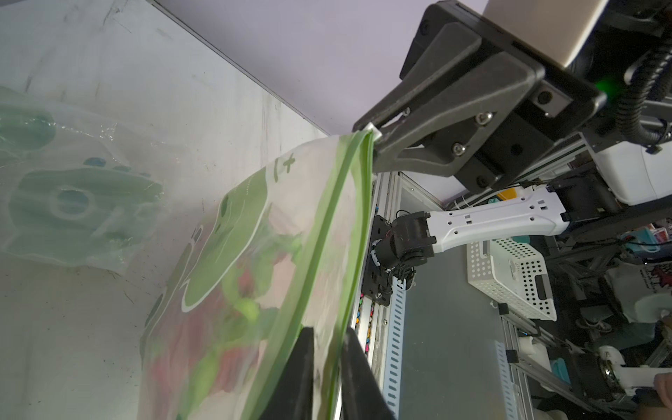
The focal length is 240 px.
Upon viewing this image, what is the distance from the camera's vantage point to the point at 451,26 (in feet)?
0.41

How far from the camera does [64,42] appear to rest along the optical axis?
1.271ft

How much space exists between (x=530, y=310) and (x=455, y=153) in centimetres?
84.4

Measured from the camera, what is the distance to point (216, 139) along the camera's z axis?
462mm

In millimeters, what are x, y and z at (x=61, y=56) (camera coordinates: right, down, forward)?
(-430, -226, 376)

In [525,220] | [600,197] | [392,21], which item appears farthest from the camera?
[392,21]

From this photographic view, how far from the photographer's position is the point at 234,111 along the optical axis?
0.51 metres

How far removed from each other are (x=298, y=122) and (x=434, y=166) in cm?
51.8

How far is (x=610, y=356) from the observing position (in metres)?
0.75

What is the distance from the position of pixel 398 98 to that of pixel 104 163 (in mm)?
432

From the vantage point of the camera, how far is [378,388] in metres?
0.07

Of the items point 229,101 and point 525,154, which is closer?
point 525,154

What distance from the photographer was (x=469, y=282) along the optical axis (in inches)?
27.70

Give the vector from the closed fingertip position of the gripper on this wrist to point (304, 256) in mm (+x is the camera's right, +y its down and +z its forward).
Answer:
(-11, -30, 8)

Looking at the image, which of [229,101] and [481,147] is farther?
[229,101]

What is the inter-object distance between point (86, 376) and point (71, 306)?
0.247 feet

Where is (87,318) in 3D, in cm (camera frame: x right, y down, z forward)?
(-28.2, 12.1, 27.4)

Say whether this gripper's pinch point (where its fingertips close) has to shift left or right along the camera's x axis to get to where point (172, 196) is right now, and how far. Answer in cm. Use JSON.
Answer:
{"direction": "left", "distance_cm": 25.2}

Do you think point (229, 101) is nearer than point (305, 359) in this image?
No

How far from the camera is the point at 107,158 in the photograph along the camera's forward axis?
35.2cm

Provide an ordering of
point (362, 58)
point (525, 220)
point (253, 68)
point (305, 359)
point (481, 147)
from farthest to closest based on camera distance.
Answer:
1. point (253, 68)
2. point (362, 58)
3. point (525, 220)
4. point (481, 147)
5. point (305, 359)

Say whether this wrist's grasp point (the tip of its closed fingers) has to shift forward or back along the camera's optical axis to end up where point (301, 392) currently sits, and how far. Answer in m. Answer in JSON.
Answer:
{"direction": "back", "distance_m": 0.031}

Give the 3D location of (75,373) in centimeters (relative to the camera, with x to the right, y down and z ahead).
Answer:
(-27.4, 16.8, 25.3)

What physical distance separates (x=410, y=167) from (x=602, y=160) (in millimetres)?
271

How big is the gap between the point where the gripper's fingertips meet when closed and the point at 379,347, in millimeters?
434

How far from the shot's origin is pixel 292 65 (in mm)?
603

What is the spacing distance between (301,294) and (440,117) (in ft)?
0.32
